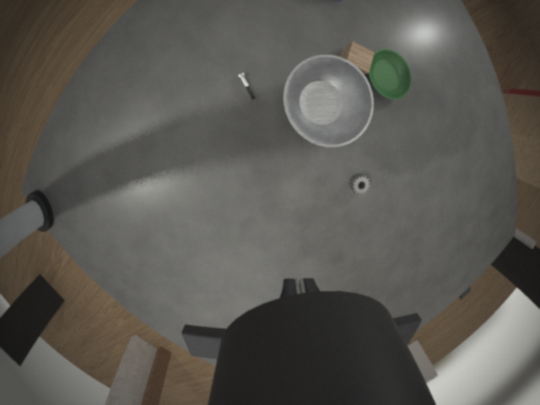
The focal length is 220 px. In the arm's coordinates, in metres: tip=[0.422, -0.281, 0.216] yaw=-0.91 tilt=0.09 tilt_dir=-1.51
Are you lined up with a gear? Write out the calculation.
Gear: at (361, 186)
Where the gripper would land: (271, 181)
Gap right in the picture ≈ 0.137 m
Gap up in the picture ≈ -0.006 m
Picture right, in the arm's axes = (cos(yaw), sin(yaw)) = (cos(-0.91), sin(-0.91)) = (0.614, -0.790)
Picture up, in the arm's axes = (-sin(yaw), cos(yaw)) = (0.790, 0.614)
Move = gap right · picture right + gap up · picture up = 0.137 · (0.614, -0.790) + (-0.006) · (0.790, 0.614) = (0.079, -0.112) m
New position = tip + move = (0.422, -0.281) + (0.079, -0.112) = (0.501, -0.393) m
Length of the move = √(0.079² + (-0.112)²) = 0.137 m
Lined up (within 0.02 m)? 0.137 ≥ 0.02, so no
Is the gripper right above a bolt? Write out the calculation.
Bolt: at (246, 85)
Where the gripper would land: (271, 181)
Gap right in the picture ≈ -0.032 m
Gap up in the picture ≈ 0.133 m
Picture right, in the arm's axes = (cos(yaw), sin(yaw)) = (cos(-0.91), sin(-0.91)) = (0.614, -0.790)
Picture up, in the arm's axes = (-sin(yaw), cos(yaw)) = (0.790, 0.614)
Move = gap right · picture right + gap up · picture up = -0.032 · (0.614, -0.790) + 0.133 · (0.790, 0.614) = (0.085, 0.107) m
New position = tip + move = (0.422, -0.281) + (0.085, 0.107) = (0.507, -0.174) m
Length of the move = √(0.085² + 0.107²) = 0.137 m
Lined up (within 0.02 m)? 0.137 ≥ 0.02, so no
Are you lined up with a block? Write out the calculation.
Block: at (359, 56)
Where the gripper would land: (271, 181)
Gap right in the picture ≈ 0.110 m
Gap up in the picture ≈ 0.178 m
Picture right, in the arm's axes = (cos(yaw), sin(yaw)) = (cos(-0.91), sin(-0.91)) = (0.614, -0.790)
Picture up, in the arm's axes = (-sin(yaw), cos(yaw)) = (0.790, 0.614)
Move = gap right · picture right + gap up · picture up = 0.110 · (0.614, -0.790) + 0.178 · (0.790, 0.614) = (0.208, 0.022) m
New position = tip + move = (0.422, -0.281) + (0.208, 0.022) = (0.630, -0.259) m
Length of the move = √(0.208² + 0.022²) = 0.209 m
Lined up (within 0.02 m)? 0.209 ≥ 0.02, so no
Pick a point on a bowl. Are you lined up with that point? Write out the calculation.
Bowl: at (328, 100)
Where the gripper would land: (271, 181)
Gap right in the picture ≈ 0.078 m
Gap up in the picture ≈ 0.115 m
Picture right, in the arm's axes = (cos(yaw), sin(yaw)) = (cos(-0.91), sin(-0.91)) = (0.614, -0.790)
Picture up, in the arm's axes = (-sin(yaw), cos(yaw)) = (0.790, 0.614)
Move = gap right · picture right + gap up · picture up = 0.078 · (0.614, -0.790) + 0.115 · (0.790, 0.614) = (0.139, 0.009) m
New position = tip + move = (0.422, -0.281) + (0.139, 0.009) = (0.561, -0.272) m
Length of the move = √(0.139² + 0.009²) = 0.139 m
Lined up (within 0.02 m)? 0.139 ≥ 0.02, so no
